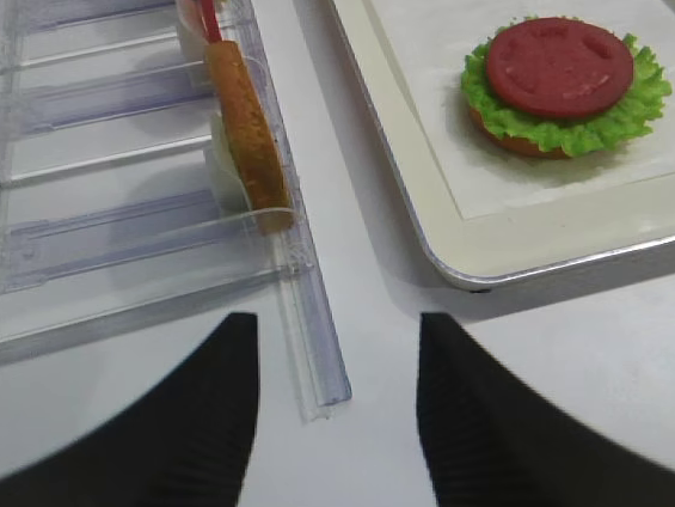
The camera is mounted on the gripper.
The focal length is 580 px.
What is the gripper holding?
The gripper isn't holding anything.
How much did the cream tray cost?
Can't tell from the photo.
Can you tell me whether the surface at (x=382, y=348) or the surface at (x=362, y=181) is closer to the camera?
surface at (x=382, y=348)
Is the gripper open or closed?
Open
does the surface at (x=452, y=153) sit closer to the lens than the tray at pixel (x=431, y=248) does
No.
